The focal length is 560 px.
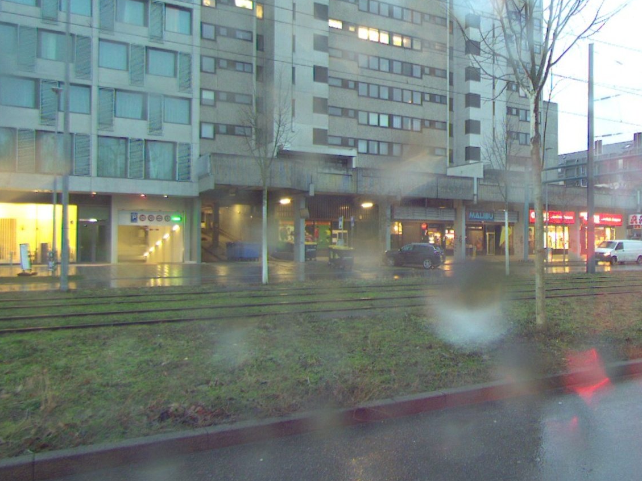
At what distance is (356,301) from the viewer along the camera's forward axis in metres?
11.1

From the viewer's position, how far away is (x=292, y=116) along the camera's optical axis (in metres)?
49.8

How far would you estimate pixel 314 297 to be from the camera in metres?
11.7

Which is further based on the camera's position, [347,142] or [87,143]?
[347,142]

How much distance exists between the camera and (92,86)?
113 ft

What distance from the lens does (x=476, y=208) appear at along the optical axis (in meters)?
47.6

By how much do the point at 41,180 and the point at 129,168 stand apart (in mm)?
4700

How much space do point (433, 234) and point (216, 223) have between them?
20.0 m

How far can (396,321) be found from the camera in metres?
8.51

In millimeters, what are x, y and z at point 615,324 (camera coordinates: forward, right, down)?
(7797, 4294, 1183)

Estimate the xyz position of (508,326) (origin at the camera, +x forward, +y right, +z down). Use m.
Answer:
(7.97, 2.74, 1.21)

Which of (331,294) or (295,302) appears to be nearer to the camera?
(295,302)

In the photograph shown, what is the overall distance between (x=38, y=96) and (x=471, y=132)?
40.7 meters

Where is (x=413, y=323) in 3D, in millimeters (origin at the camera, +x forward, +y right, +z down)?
(8365, 1409, 1199)

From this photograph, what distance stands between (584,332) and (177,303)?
692 cm

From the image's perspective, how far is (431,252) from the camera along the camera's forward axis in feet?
120

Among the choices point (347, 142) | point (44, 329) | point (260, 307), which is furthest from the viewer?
point (347, 142)

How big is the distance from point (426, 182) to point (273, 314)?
35777 millimetres

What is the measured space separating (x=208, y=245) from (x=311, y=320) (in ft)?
130

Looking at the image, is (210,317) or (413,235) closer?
(210,317)

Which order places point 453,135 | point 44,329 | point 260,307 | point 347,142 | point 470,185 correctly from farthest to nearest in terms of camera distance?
1. point 453,135
2. point 347,142
3. point 470,185
4. point 260,307
5. point 44,329

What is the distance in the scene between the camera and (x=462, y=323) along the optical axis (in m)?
8.23

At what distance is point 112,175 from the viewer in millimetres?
35012
